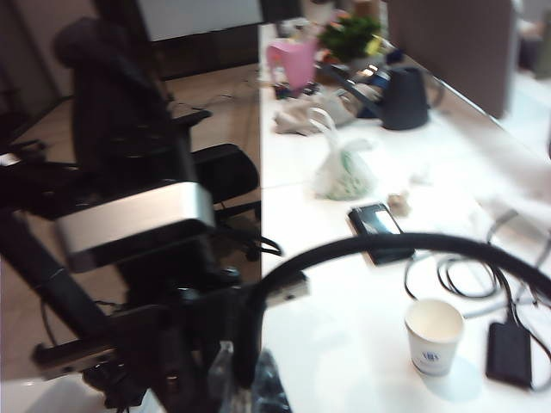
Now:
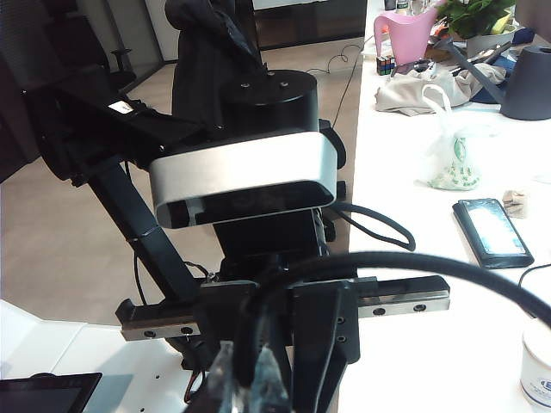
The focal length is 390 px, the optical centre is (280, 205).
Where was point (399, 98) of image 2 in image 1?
[295, 120]
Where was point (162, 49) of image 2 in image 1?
[57, 85]
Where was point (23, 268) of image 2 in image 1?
out of view
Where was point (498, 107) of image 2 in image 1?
[379, 121]
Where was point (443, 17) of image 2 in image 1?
[324, 44]
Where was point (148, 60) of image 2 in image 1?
[42, 98]
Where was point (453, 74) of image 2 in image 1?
[338, 95]
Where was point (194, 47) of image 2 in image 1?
[89, 85]
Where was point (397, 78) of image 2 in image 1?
[291, 102]
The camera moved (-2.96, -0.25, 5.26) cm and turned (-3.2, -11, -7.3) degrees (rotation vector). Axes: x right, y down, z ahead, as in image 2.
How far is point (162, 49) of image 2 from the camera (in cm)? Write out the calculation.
Match in image 1: (57, 85)
Lens distortion: small
Corrected for the turn = (57, 85) rotated by (3.2, 11, 7.3) degrees = (161, 50)
Disparity in x = 161 - 162 = -1 px, too small to triangulate
Estimated depth ≈ 526.1 cm
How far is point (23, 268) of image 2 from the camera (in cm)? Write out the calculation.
Match in image 1: out of view, so can't triangulate
Estimated depth ≈ 221.5 cm
